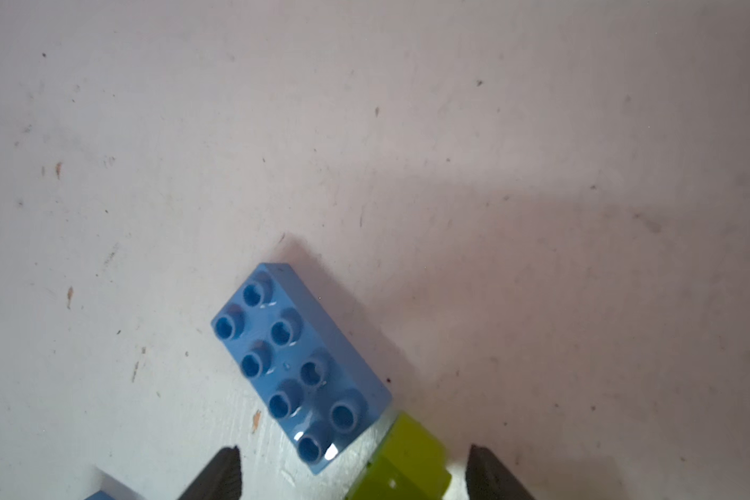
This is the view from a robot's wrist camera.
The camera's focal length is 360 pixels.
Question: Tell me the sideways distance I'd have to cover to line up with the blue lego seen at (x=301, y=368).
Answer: Left 14 mm.

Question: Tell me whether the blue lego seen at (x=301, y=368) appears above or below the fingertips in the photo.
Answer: Above.

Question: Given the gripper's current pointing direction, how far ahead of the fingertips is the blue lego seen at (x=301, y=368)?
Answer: 29 mm.

